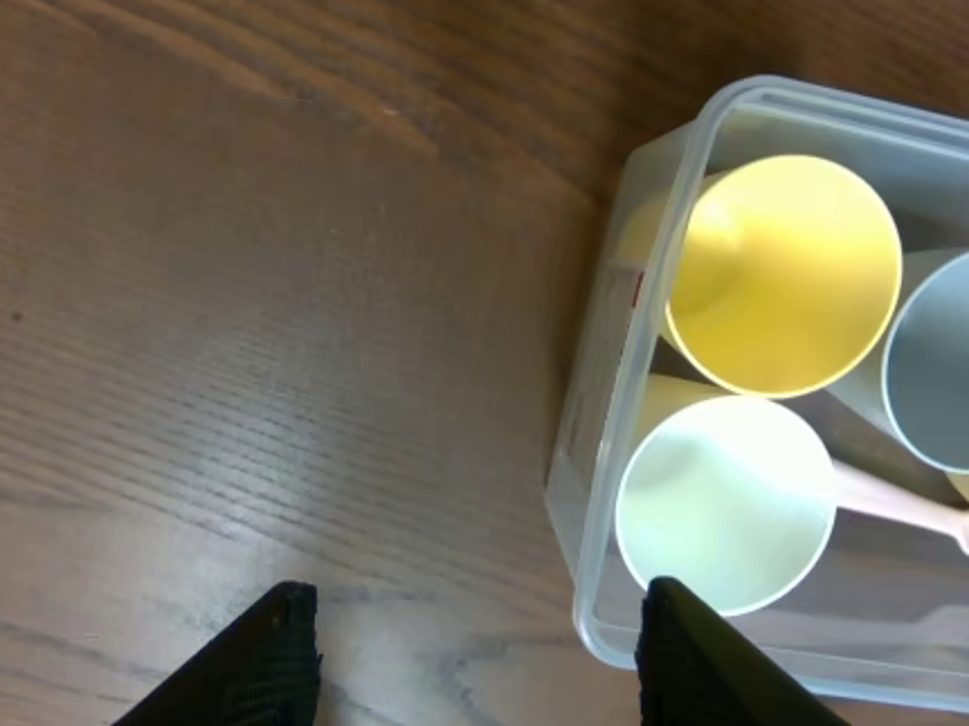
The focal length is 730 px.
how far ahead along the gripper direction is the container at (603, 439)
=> 5 in along the approach axis.
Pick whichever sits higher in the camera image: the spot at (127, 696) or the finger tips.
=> The finger tips are higher in the camera image.
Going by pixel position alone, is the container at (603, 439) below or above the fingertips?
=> In the picture, the container at (603, 439) is above the fingertips.
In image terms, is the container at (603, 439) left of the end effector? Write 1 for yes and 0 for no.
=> 0
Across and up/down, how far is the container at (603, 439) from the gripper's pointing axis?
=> It's 2 in right and 2 in down in the gripper's frame.
